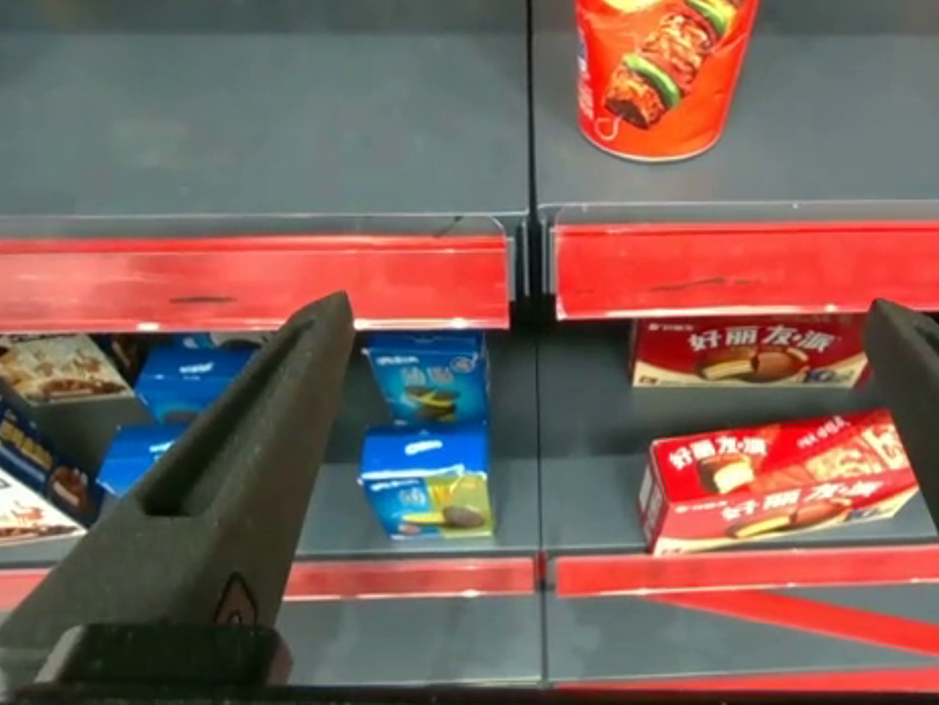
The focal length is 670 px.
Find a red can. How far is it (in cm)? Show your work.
Pixel: (665, 21)
Endpoints: (579, 66), (740, 66)
Size in the image = 740 - 579 = 161 px
Physical size ~ 7.1 cm
Depth = focal length * physical size / size in the image = 670 * 7.1 / 161 = 29.5 cm
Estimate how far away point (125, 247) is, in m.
0.286
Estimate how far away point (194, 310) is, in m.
0.303
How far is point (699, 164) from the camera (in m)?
0.310
